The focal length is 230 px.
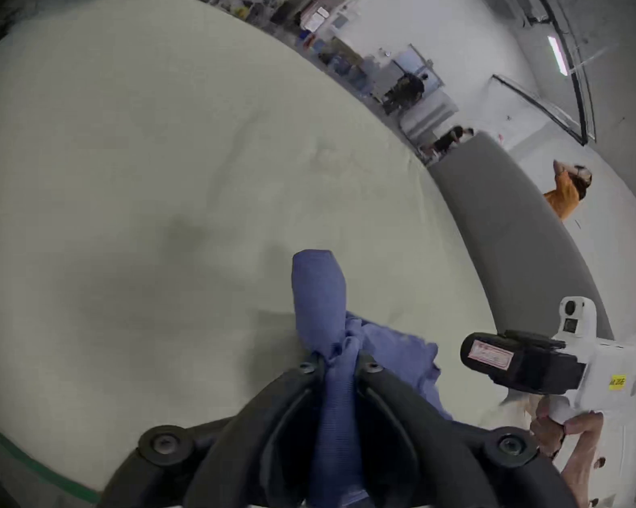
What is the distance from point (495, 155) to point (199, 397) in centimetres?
154.7

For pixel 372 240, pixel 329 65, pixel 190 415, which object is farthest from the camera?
pixel 329 65

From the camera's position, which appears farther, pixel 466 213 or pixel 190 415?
pixel 466 213

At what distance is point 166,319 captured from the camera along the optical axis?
0.14m

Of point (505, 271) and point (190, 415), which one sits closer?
point (190, 415)

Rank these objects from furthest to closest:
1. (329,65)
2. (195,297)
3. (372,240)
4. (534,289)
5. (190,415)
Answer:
1. (329,65)
2. (534,289)
3. (372,240)
4. (195,297)
5. (190,415)

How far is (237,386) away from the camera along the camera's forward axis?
0.511ft

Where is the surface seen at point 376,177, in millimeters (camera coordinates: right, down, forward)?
(151, -201, 569)

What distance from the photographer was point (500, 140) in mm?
5415

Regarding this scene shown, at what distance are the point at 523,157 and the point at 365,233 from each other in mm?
8832

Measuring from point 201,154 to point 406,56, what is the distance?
7.51 m

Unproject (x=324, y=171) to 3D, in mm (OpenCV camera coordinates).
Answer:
(10, -152, 402)

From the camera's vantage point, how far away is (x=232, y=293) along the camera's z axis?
19.2 cm

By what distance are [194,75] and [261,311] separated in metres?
0.42

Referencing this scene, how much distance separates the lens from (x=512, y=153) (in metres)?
5.12

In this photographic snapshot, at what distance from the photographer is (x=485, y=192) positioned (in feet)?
3.26

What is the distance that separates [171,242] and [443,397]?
0.45m

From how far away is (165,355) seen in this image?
13.2cm

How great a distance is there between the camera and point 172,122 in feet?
0.74

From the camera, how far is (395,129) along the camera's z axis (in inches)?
214.13

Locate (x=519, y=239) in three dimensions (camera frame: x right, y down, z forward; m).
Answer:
(0.914, -0.066, 0.775)

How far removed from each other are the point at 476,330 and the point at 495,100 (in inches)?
343.38
